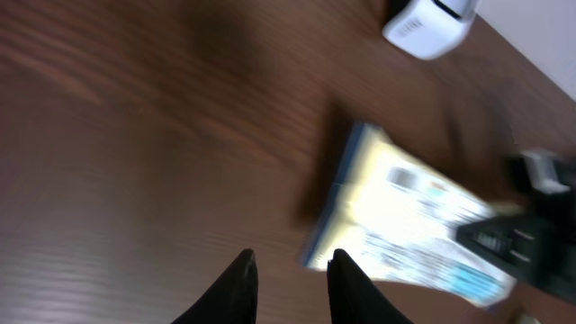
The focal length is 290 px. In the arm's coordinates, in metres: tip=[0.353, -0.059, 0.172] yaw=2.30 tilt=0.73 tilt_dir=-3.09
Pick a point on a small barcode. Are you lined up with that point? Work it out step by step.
Small barcode: pixel (400, 176)
Where the gripper would land if it went straight down: (186, 216)
Error right in the picture ≈ 0.172 m
Error up in the picture ≈ 0.037 m
Picture right, in the arm's axes = (cos(yaw), sin(yaw)) = (cos(2.30), sin(2.30)) = (-0.666, 0.746)
Picture up, in the arm's axes = (-sin(yaw), cos(yaw)) = (-0.746, -0.666)
Move = error right × picture right + error up × picture up = 0.172 × (-0.666, 0.746) + 0.037 × (-0.746, -0.666) = (-0.142, 0.104) m
Goal = tip + move = (0.353, -0.059) + (-0.142, 0.104) = (0.211, 0.045) m
Length of the move = √((-0.142)² + 0.104²) = 0.176 m
Lined up (within 0.02 m)? 0.176 ≥ 0.02, so no
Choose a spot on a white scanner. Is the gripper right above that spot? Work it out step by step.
White scanner: pixel (427, 28)
Where the gripper would land if it went straight down: (186, 216)
Error right in the picture ≈ 0.257 m
Error up in the picture ≈ 0.218 m
Picture right, in the arm's axes = (cos(yaw), sin(yaw)) = (cos(2.30), sin(2.30)) = (-0.666, 0.746)
Picture up, in the arm's axes = (-sin(yaw), cos(yaw)) = (-0.746, -0.666)
Move = error right × picture right + error up × picture up = 0.257 × (-0.666, 0.746) + 0.218 × (-0.746, -0.666) = (-0.334, 0.047) m
Goal = tip + move = (0.353, -0.059) + (-0.334, 0.047) = (0.019, -0.012) m
Length of the move = √((-0.334)² + 0.047²) = 0.337 m
Lined up (within 0.02 m)? 0.337 ≥ 0.02, so no
